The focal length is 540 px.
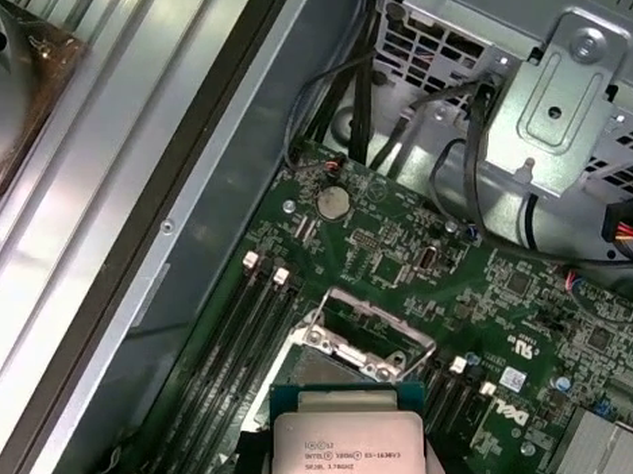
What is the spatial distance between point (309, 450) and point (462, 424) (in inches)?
7.85

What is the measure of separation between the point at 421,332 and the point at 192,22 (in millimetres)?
259

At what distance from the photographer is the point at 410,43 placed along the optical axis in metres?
0.295

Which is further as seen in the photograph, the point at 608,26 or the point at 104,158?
the point at 104,158

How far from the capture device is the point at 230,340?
323 mm

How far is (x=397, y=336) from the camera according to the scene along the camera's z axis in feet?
1.062

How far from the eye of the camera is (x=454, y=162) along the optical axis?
0.345 m

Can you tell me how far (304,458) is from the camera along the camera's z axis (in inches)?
5.69

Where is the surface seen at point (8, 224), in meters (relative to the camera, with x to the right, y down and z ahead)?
(-0.210, -0.008, 0.362)

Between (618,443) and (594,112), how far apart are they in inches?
7.57

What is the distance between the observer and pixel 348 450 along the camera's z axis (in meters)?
0.144

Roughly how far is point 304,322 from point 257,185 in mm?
87

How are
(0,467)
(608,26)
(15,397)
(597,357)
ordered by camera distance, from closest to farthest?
(0,467)
(608,26)
(597,357)
(15,397)

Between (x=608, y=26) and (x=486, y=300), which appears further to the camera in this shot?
(x=486, y=300)

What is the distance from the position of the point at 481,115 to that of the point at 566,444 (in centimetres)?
19.8

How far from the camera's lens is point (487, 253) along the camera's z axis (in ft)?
1.074

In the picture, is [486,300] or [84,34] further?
[84,34]

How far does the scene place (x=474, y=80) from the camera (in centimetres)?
29.7

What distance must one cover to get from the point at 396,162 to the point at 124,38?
20.6cm

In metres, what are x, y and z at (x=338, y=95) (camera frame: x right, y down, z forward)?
(0.014, -0.093, 0.352)

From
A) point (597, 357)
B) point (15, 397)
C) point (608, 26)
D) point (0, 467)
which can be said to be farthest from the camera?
point (15, 397)

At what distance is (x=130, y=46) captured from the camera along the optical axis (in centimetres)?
36.8

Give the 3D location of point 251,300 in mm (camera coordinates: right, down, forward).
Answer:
(-39, 39, 325)
